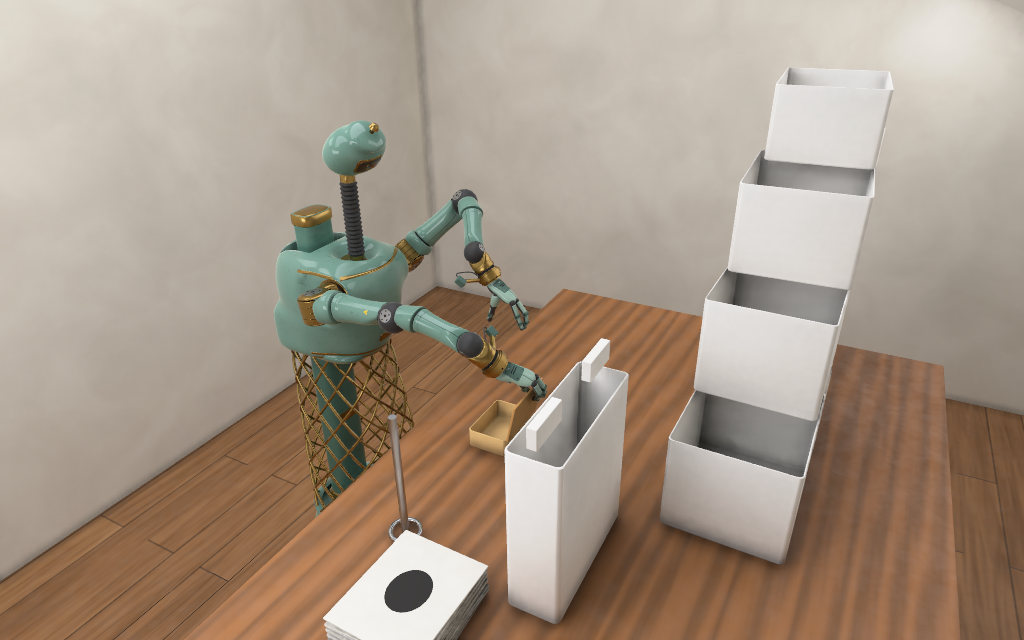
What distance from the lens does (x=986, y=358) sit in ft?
9.395

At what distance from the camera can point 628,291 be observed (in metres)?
3.542

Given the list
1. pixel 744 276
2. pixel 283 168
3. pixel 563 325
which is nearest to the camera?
pixel 744 276

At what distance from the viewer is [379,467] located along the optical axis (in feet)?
4.976

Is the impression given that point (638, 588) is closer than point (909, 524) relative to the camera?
Yes

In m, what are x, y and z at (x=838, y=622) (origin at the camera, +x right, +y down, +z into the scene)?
(0.554, 0.513, 1.143)

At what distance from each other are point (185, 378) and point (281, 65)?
1319mm

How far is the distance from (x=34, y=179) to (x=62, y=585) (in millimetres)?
1280

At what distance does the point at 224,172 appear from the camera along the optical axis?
2.614 meters

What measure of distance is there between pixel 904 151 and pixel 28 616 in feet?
11.436

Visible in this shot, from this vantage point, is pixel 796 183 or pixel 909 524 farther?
pixel 796 183

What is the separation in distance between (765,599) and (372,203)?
2762 millimetres

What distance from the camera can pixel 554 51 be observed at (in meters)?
3.192

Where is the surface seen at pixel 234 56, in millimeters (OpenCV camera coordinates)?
(-1049, -996, 2546)

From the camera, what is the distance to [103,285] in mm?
2278

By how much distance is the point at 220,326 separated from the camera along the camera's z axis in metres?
2.750

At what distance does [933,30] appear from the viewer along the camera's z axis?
248.6 centimetres

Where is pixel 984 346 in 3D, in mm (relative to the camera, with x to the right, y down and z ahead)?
(1998, 112, 2848)

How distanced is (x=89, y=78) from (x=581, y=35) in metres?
1.998

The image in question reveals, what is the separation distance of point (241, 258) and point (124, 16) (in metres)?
0.955

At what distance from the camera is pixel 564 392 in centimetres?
121.3

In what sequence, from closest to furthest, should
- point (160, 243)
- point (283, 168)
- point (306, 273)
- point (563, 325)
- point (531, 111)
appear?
point (306, 273), point (563, 325), point (160, 243), point (283, 168), point (531, 111)
